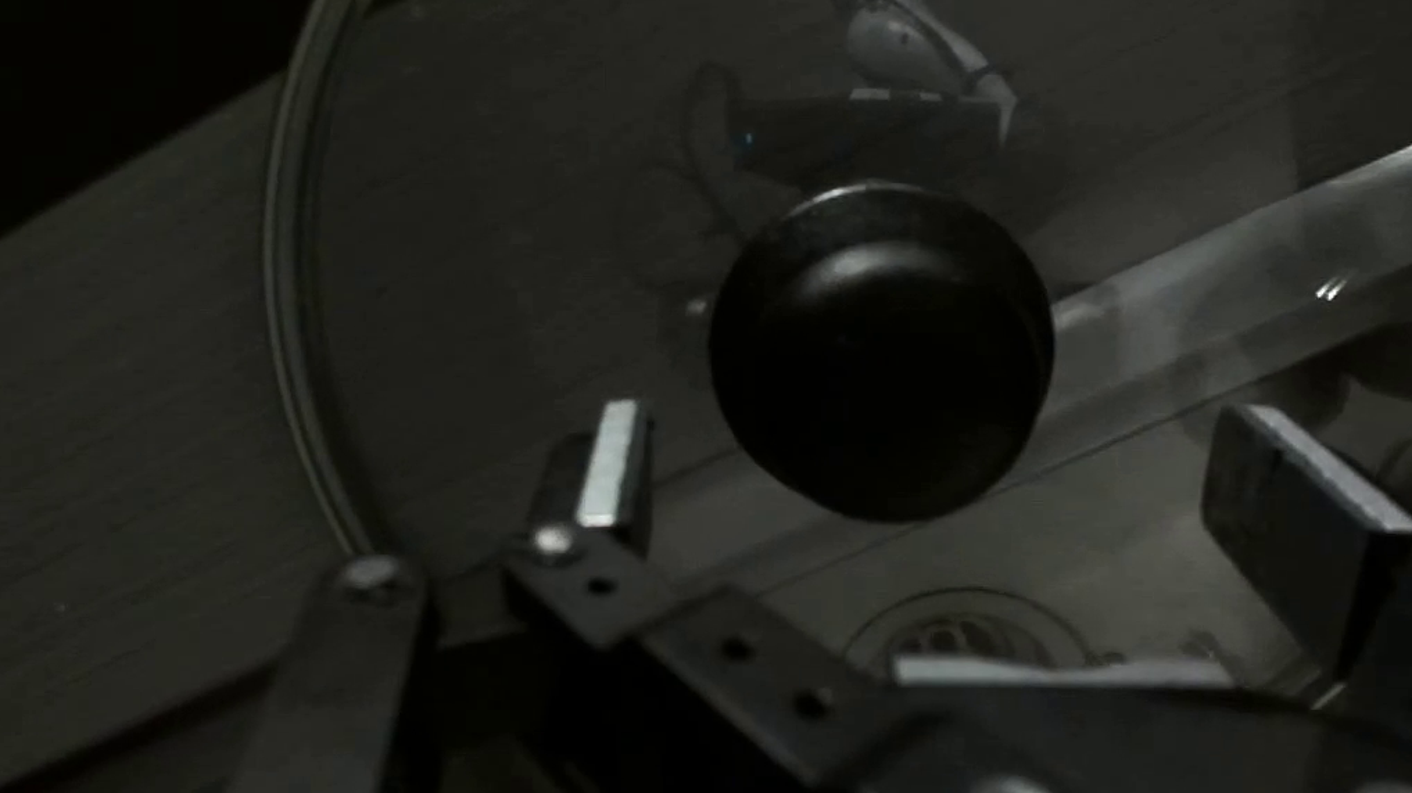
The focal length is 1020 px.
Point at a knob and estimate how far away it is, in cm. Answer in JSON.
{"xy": [878, 365], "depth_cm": 14.9}
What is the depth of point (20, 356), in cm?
24.5
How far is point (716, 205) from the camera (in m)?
0.221
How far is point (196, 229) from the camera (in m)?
0.234
